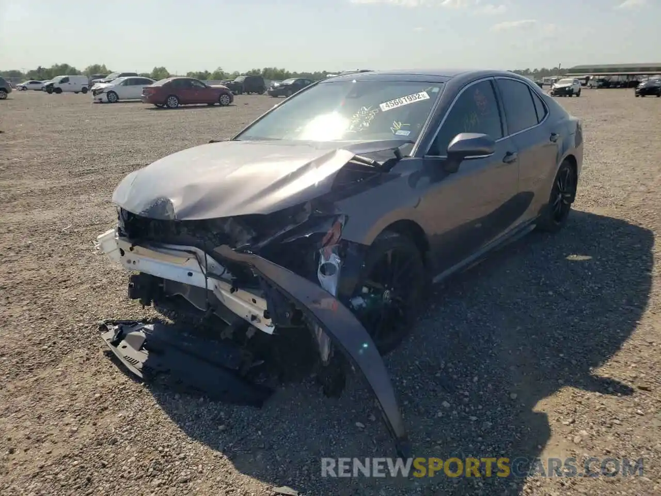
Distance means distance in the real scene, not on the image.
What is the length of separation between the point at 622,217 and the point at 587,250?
4.79ft

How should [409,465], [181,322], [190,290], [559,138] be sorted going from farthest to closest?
[559,138]
[181,322]
[190,290]
[409,465]

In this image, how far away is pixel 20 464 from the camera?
8.32 ft

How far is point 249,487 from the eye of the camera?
93.0 inches

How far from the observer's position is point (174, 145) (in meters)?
12.6

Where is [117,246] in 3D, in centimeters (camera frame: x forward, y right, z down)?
(326, -135, -1)

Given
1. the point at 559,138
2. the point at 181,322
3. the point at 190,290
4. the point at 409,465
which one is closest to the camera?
the point at 409,465

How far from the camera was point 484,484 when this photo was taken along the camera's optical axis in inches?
93.0

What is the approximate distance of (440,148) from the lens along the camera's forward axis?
11.9ft

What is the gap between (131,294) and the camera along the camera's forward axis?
345cm

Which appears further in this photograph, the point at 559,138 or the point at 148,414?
the point at 559,138

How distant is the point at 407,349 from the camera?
348 cm

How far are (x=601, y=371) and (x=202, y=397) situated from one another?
2445 mm

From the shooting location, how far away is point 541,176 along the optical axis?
4879mm

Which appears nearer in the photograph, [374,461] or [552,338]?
[374,461]

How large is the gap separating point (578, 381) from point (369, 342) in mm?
1410

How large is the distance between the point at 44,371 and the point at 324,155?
2.26 meters

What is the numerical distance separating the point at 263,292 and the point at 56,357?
5.81 ft

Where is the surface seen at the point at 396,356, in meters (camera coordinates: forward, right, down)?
(3.39, 0.44, 0.72)

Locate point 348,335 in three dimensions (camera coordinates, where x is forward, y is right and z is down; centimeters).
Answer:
(258, 9, 44)

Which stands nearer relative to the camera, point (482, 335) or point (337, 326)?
point (337, 326)

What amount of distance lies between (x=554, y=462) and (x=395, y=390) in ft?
2.89

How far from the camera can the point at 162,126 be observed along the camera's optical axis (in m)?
17.5
